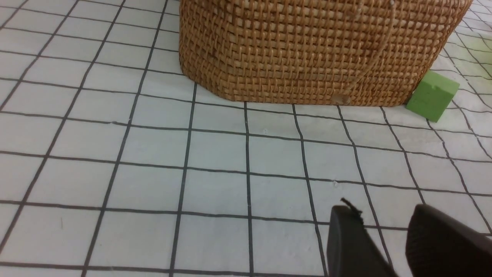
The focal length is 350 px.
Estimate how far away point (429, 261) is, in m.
0.104
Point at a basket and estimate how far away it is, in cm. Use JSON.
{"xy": [328, 52], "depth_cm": 30.5}
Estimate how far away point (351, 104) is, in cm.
35.5
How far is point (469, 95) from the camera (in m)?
0.426
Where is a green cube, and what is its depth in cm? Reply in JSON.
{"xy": [434, 92], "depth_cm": 34.8}
